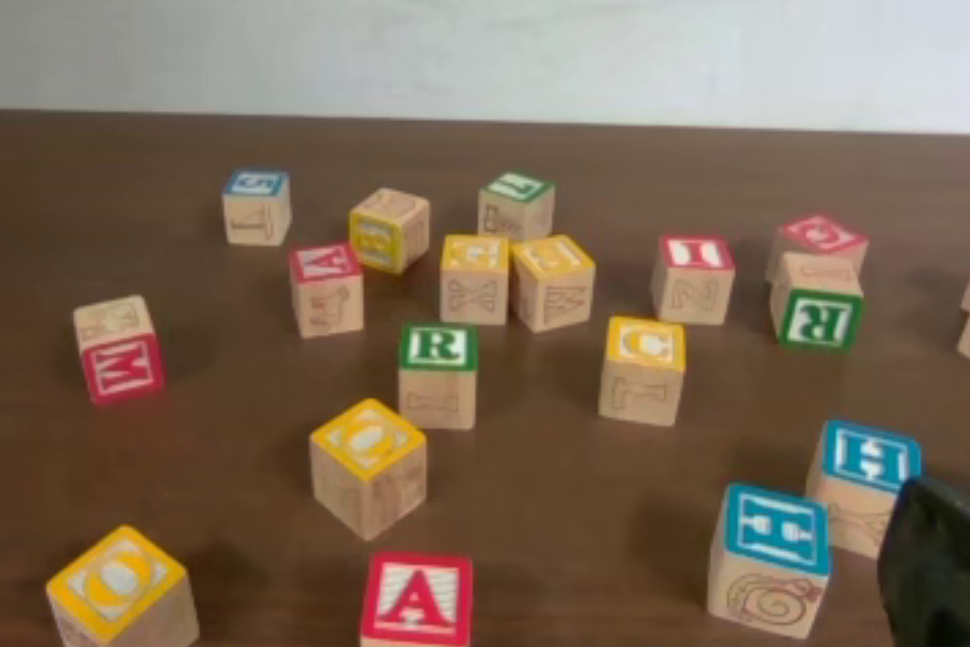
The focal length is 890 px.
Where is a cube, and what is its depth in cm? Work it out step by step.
Pixel: (769, 571)
Edges: (755, 625), (787, 495)
Apparent size = sqrt((787 - 755)^2 + (625 - 495)^2) = 134 px
Real size ≈ 4.1 cm
Distance from the camera = focal length * real size / apparent size = 890 * 4.1 / 134 = 27.2 cm
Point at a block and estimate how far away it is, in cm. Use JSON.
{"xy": [121, 591], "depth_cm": 25.5}
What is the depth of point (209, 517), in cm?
31.8
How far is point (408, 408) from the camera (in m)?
0.35
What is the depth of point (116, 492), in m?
0.33
